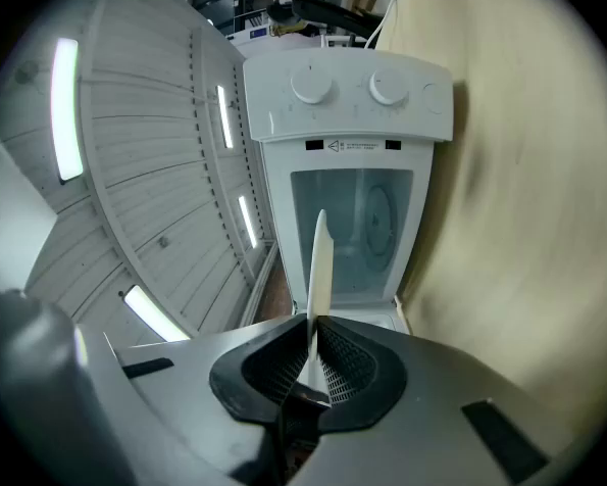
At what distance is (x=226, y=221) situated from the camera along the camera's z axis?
9.781ft

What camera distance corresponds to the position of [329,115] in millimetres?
124

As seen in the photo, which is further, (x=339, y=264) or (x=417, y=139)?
(x=339, y=264)

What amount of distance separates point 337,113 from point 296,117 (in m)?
0.041

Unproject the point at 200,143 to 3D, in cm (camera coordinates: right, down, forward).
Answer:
(-187.3, -176.4, 219.1)

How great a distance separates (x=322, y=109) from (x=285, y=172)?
87mm

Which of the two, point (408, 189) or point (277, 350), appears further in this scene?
point (408, 189)

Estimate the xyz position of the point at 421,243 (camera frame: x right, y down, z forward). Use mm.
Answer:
(217, 2, 239)

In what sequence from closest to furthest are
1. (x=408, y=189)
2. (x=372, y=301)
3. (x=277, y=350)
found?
(x=277, y=350) < (x=408, y=189) < (x=372, y=301)

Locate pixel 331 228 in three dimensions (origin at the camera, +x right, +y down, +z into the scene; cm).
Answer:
(9.7, -5.2, 53.2)

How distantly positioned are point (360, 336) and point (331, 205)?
1.480 feet

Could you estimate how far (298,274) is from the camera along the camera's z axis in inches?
11.18

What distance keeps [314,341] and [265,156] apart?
203 mm

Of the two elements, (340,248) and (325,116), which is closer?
(325,116)

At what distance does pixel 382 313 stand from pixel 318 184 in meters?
0.388

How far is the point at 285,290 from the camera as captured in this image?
3.602m

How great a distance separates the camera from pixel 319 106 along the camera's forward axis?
0.119 metres

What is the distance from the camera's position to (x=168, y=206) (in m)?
1.724

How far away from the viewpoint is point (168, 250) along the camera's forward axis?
1.724 metres

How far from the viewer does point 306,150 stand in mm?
170

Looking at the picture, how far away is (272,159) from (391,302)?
37.5cm

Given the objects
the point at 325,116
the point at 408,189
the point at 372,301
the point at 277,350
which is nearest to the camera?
the point at 277,350

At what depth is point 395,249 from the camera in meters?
0.255
